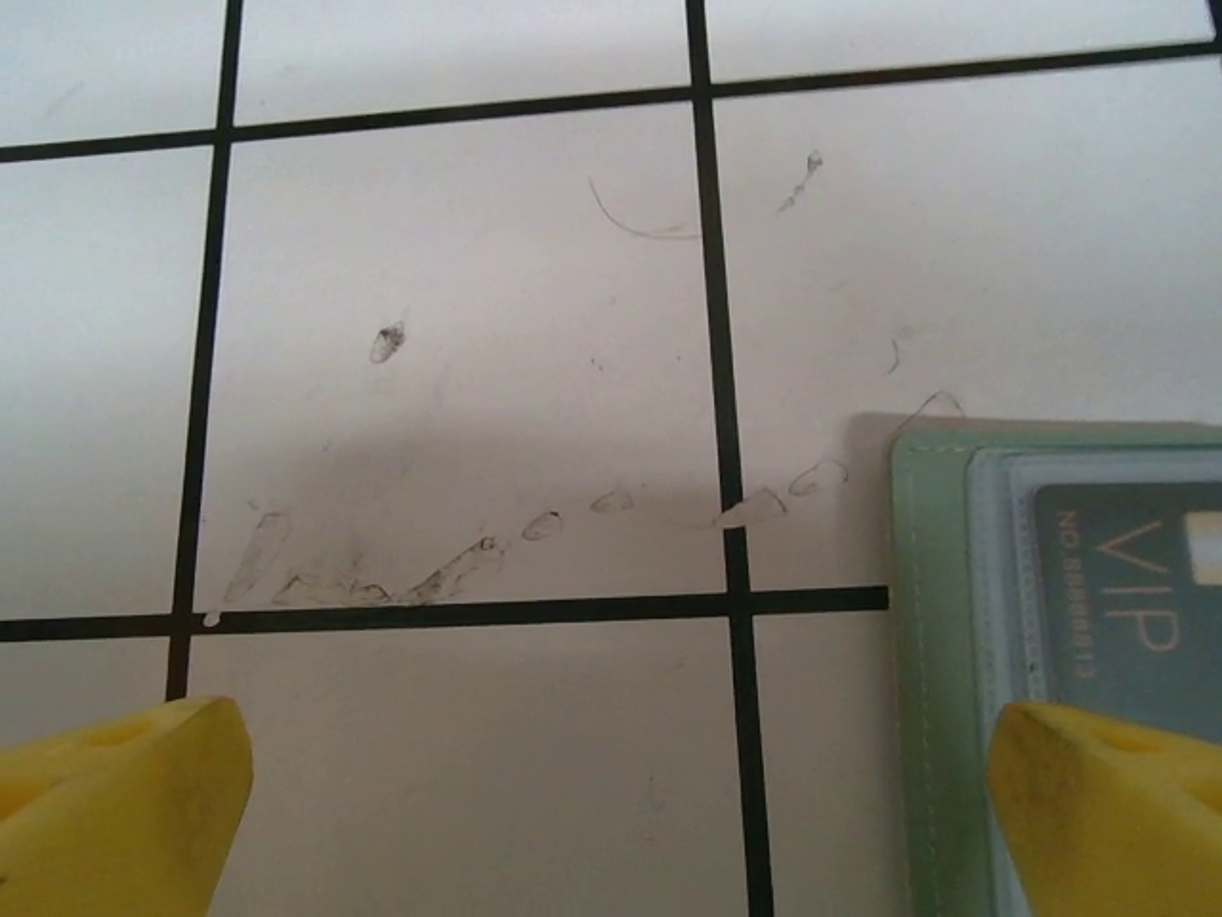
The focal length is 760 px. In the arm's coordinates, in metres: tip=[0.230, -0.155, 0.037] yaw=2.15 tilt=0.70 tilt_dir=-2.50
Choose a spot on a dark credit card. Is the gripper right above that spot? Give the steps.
Dark credit card: at (1131, 553)
Spot straight below the gripper: (627, 714)
Offset right in the image ≈ 0.082 m
Offset up in the image ≈ 0.027 m
Image right, in the arm's axes = (cos(yaw), sin(yaw)) = (cos(2.15), sin(2.15)) = (-0.547, 0.837)
Image up, in the arm's axes = (-sin(yaw), cos(yaw)) = (-0.837, -0.547)
Move = offset right * image right + offset up * image up = 0.082 * (-0.547, 0.837) + 0.027 * (-0.837, -0.547) = (-0.067, 0.054) m
Target = tip + move = (0.230, -0.155) + (-0.067, 0.054) = (0.163, -0.101) m
Distance to move = sqrt((-0.067)^2 + 0.054^2) = 0.086 m
Lined up (within 0.02 m)? 0.086 >= 0.02, so no
